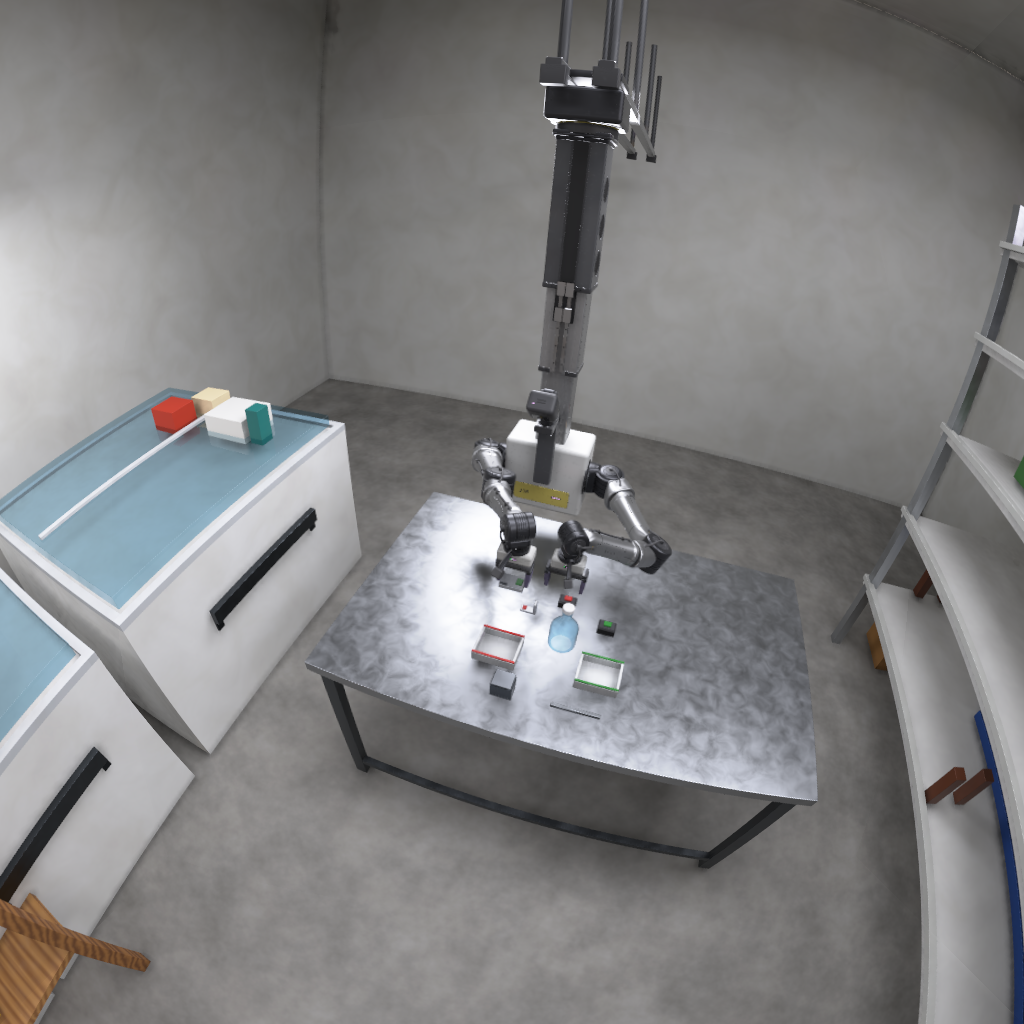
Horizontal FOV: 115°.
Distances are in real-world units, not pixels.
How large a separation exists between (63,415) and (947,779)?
4878mm

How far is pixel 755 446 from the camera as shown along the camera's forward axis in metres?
4.223

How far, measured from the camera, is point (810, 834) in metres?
1.688

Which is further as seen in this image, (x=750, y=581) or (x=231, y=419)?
(x=231, y=419)

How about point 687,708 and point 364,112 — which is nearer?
point 687,708

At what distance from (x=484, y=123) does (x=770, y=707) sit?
4386 millimetres

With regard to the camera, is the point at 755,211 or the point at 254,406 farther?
the point at 755,211

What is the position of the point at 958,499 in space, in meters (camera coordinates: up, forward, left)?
(0.112, 3.320, -3.990)

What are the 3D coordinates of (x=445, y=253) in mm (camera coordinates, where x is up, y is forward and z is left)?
(2289, 4088, 589)

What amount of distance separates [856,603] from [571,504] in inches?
76.51

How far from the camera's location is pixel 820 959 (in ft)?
3.947

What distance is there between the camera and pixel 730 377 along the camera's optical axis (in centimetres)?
396.2

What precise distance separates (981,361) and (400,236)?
4.442 meters

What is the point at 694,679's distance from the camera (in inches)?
58.51

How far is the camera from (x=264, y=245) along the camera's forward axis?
11.881 feet

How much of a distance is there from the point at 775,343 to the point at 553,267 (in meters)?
3.110

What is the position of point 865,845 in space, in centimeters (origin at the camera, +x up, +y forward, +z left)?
(-154.3, 159.4, -163.6)

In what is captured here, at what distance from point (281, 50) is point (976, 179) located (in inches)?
228.28

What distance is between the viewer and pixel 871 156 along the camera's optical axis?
99.04 inches

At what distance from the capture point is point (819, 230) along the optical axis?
119.13 inches

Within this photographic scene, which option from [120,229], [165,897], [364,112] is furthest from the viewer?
[364,112]

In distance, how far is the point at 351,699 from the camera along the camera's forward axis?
7.227ft

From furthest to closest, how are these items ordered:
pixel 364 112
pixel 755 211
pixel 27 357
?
pixel 364 112 > pixel 755 211 > pixel 27 357
